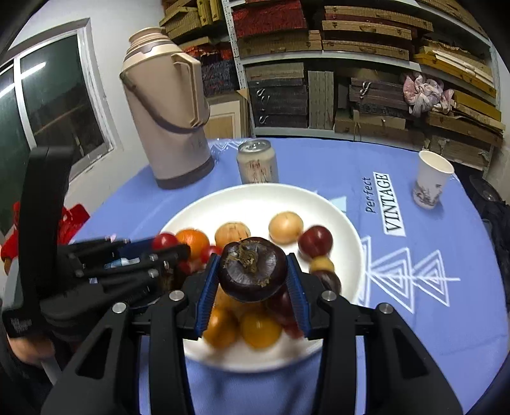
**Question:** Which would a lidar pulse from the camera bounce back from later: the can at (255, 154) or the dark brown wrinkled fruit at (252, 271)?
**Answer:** the can

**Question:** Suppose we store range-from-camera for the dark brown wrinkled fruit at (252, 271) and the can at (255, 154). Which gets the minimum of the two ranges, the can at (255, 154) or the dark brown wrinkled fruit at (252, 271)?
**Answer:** the dark brown wrinkled fruit

